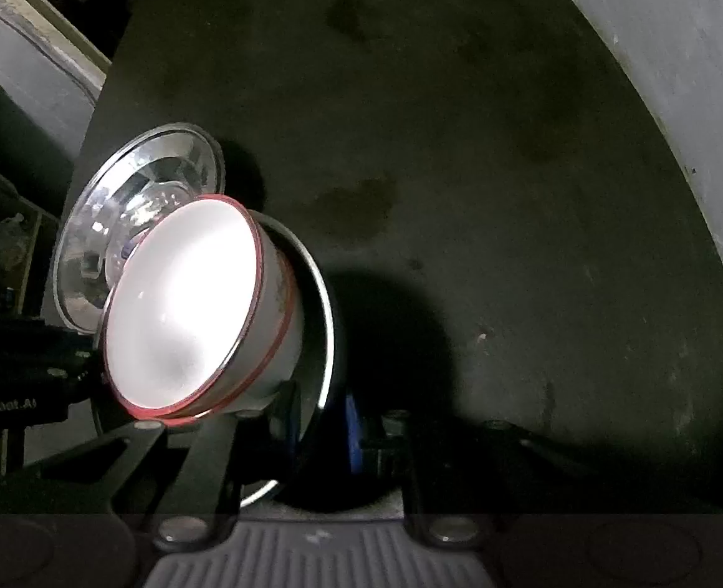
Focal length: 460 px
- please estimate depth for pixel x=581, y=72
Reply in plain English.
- The depth of pixel x=581, y=72 is 23.9 centimetres.
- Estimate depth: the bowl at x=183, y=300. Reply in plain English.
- In this image, the depth of the bowl at x=183, y=300 is roughly 15.6 centimetres.
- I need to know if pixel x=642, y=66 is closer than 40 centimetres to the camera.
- yes
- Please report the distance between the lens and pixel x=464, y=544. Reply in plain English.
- The range from the camera to pixel x=464, y=544 is 5.5 centimetres.
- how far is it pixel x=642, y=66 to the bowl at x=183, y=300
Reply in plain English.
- distance from pixel x=642, y=66 to the bowl at x=183, y=300 is roughly 26.9 centimetres
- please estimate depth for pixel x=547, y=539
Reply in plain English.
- The distance from the camera to pixel x=547, y=539 is 5.4 centimetres.
